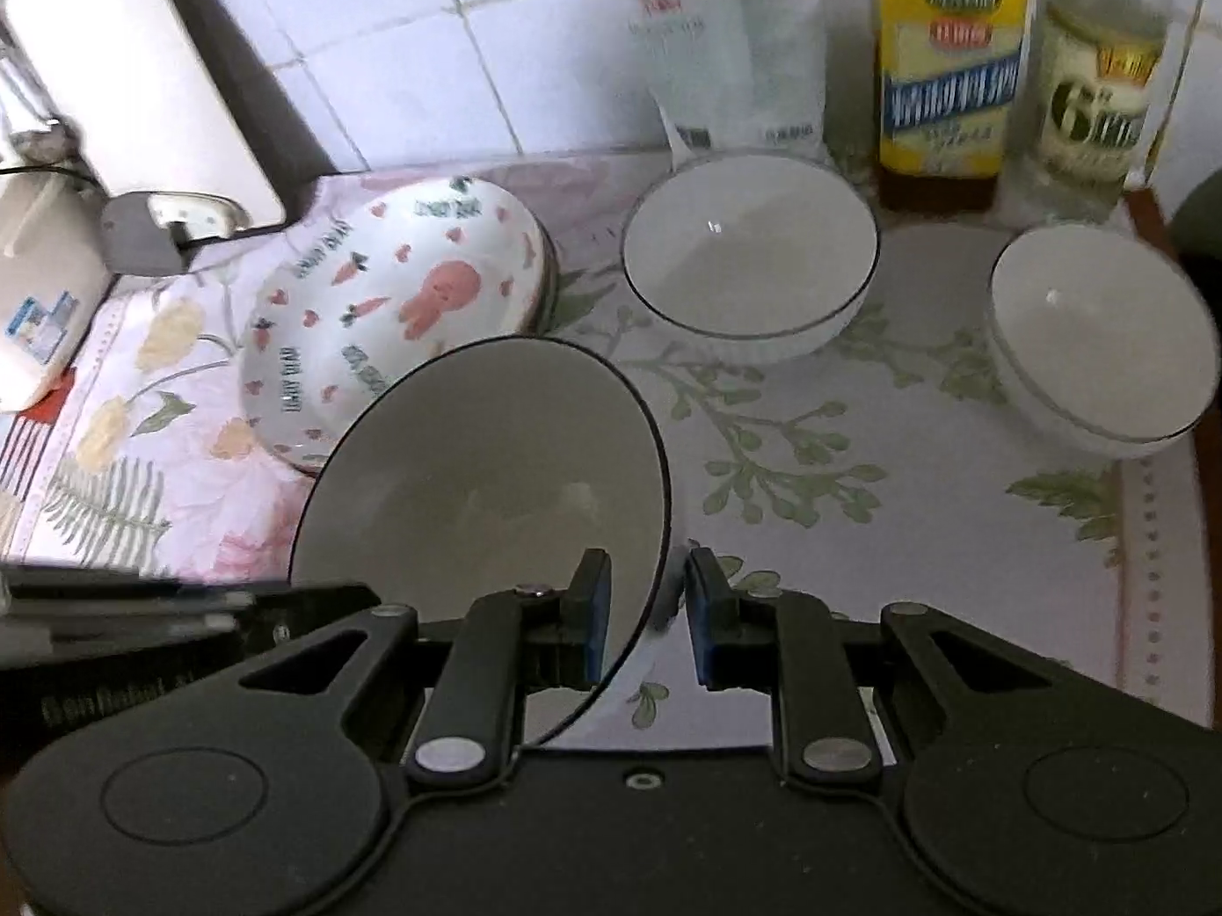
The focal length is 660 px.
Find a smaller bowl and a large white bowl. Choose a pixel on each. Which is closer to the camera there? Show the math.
Smaller bowl: at (1103, 343), depth ≈ 25.3 cm
Large white bowl: at (752, 255), depth ≈ 32.3 cm
Depths: 25.3 < 32.3
Closer: smaller bowl
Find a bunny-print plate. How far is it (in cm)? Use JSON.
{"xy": [434, 267], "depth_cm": 36.9}
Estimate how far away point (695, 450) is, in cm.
29.8
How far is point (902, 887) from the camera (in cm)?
3.9
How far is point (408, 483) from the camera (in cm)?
17.5
